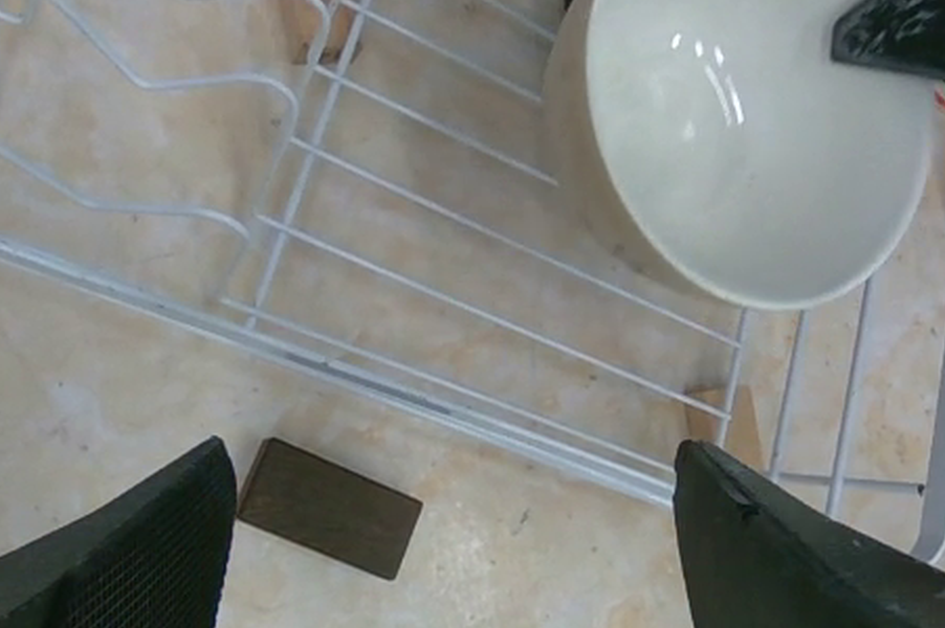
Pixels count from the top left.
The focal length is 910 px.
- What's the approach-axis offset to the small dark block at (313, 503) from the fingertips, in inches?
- roughly 3.0 in
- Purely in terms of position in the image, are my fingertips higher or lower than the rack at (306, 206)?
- lower
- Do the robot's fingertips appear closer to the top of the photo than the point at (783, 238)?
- nope
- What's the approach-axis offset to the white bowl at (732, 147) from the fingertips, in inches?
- roughly 6.0 in
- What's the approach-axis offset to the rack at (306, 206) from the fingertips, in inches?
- roughly 6.9 in
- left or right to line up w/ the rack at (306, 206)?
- left
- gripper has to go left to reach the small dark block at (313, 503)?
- yep
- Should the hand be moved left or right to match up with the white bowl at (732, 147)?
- right
